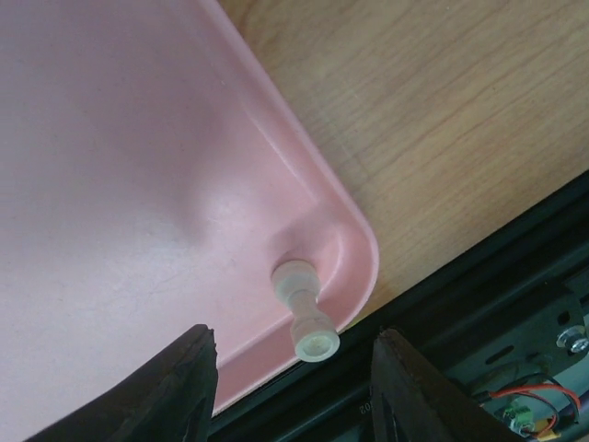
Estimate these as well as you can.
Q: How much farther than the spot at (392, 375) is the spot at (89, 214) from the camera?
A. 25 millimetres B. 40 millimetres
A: A
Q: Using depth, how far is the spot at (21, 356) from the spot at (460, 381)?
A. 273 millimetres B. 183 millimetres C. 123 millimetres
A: B
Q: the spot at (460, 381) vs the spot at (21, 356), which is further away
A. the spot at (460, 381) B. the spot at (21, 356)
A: A
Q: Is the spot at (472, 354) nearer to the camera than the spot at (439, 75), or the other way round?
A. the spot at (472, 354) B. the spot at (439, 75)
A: B
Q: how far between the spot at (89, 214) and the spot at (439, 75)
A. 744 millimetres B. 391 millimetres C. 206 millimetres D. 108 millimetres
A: D
